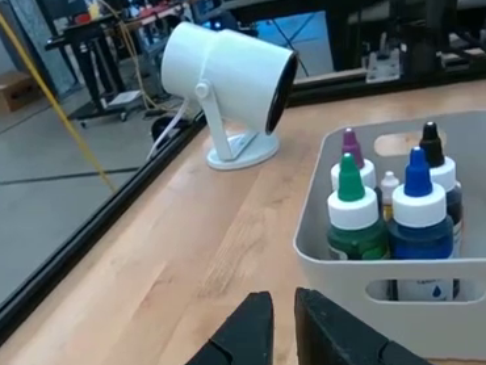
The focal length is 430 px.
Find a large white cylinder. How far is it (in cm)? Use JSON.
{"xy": [223, 71], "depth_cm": 51.0}
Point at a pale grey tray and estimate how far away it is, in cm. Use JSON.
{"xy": [431, 327], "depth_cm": 24.0}
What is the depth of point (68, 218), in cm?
253.1
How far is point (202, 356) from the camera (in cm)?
6.9
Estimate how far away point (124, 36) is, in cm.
361.9
